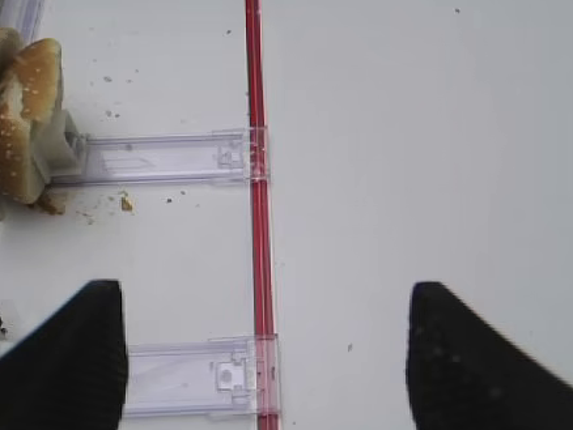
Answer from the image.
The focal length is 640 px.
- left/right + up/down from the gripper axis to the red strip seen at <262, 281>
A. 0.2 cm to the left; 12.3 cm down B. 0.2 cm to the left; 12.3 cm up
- A
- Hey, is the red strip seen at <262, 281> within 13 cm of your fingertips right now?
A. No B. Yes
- A
